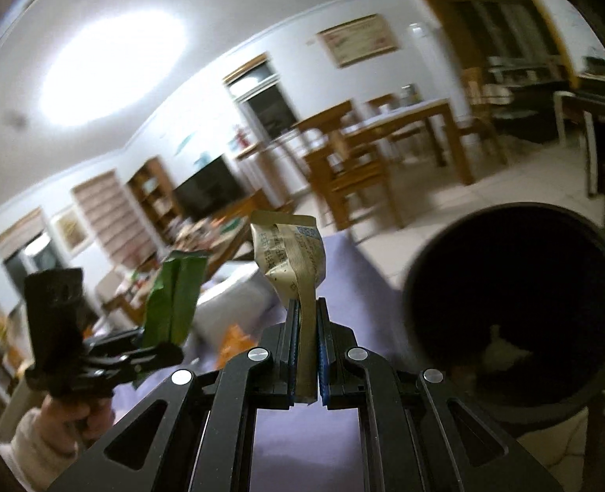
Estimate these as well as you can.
Q: Could you estimate how far the point at (x=397, y=72) is from the camera (m)? Leave out the unit.
A: 2.60
Q: What depth does the camera see the point at (x=125, y=191) at (m)? Leave out the unit.
A: 3.50
Q: Which is at a greater distance from the camera, the point at (x=172, y=70) or the point at (x=428, y=208)?
A: point at (x=172, y=70)
Q: The point at (x=449, y=81) or the point at (x=116, y=186): which one is nearer the camera?
A: point at (x=449, y=81)
Q: The point at (x=277, y=71) closer than 6.4 m to the lens? (yes/no)
A: Yes
